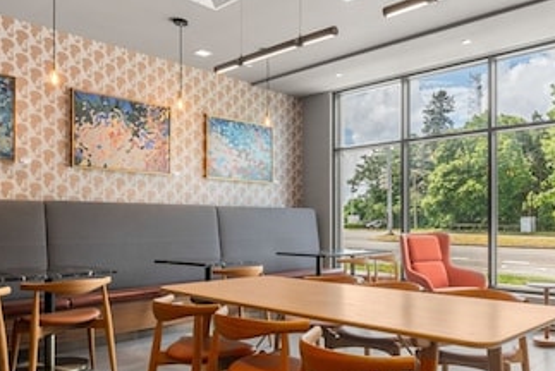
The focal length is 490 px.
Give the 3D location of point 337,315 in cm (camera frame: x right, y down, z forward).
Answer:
(28, 58, 214)

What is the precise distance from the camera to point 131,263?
5.92 meters

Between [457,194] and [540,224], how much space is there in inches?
47.2

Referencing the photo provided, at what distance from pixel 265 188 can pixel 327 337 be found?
205 inches

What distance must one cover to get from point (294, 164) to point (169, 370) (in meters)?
4.72

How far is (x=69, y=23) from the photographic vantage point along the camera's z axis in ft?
19.2

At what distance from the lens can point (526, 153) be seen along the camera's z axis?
5.72 metres

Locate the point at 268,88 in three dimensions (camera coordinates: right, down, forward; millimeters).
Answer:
(-68, -1526, 8077)

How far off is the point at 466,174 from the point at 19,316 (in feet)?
17.0

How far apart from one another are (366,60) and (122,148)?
325 cm

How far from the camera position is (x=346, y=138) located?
26.4 ft

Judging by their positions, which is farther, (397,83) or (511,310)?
(397,83)

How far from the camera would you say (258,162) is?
7729 millimetres

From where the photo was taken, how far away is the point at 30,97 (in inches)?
231

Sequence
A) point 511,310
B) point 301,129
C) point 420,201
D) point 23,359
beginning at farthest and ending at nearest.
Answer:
point 301,129 → point 420,201 → point 23,359 → point 511,310

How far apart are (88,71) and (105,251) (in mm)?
2120

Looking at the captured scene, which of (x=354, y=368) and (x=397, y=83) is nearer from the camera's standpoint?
(x=354, y=368)

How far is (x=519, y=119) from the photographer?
5.78 metres

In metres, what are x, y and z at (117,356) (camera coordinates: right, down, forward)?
(-1.42, 1.59, 4.77)

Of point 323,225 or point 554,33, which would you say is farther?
point 323,225

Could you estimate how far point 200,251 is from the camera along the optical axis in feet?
21.3

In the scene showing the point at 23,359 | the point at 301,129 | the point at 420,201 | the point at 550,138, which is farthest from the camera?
the point at 301,129

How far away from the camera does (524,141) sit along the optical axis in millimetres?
5745
